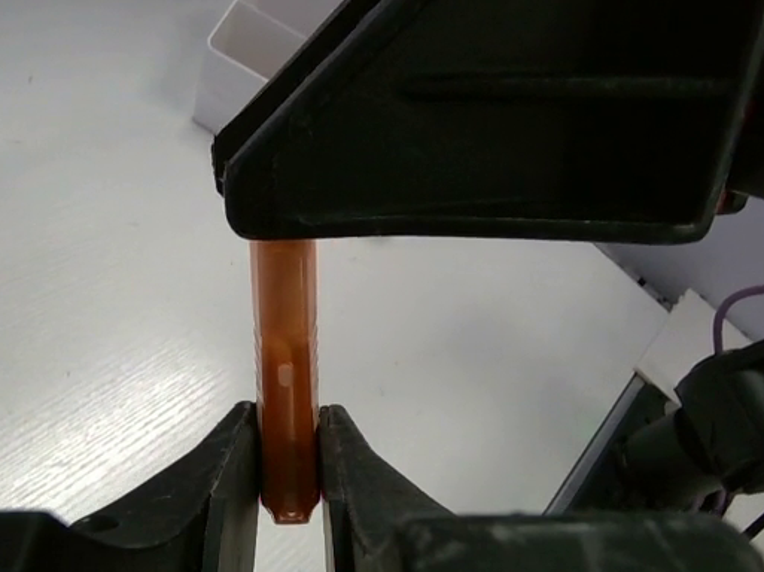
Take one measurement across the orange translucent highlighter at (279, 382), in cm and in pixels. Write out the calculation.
Actual size ≈ 1.2 cm
Edges: (258, 383), (316, 382)
Size in pixels = √((316 - 258)² + (383 - 382)²) = 58 px
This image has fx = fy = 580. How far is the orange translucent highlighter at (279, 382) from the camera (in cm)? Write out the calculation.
Depth = focal length · actual size / size in pixels = 580 · 1.2 / 58 = 12.0 cm
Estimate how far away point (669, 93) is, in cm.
9.1
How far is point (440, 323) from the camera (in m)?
0.483
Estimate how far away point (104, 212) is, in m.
0.415
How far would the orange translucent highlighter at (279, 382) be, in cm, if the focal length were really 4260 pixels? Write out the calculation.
Depth = focal length · actual size / size in pixels = 4260 · 1.2 / 58 = 88.1 cm
